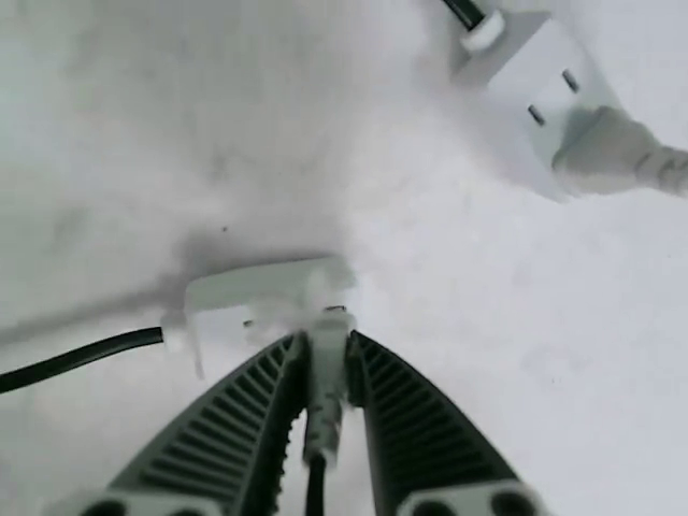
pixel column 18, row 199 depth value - 16.0 cm
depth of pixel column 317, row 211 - 18.2 cm
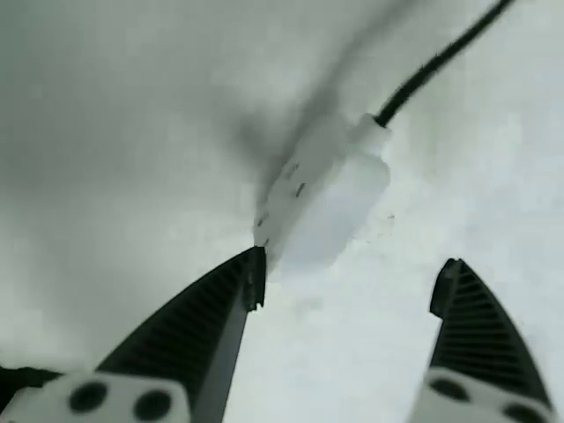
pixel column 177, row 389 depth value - 7.5 cm
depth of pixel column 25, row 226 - 16.1 cm
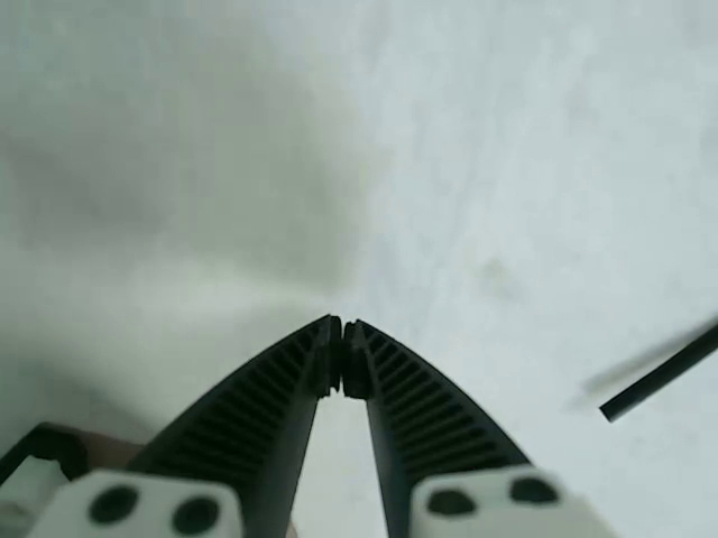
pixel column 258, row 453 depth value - 8.6 cm
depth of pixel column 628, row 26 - 10.9 cm
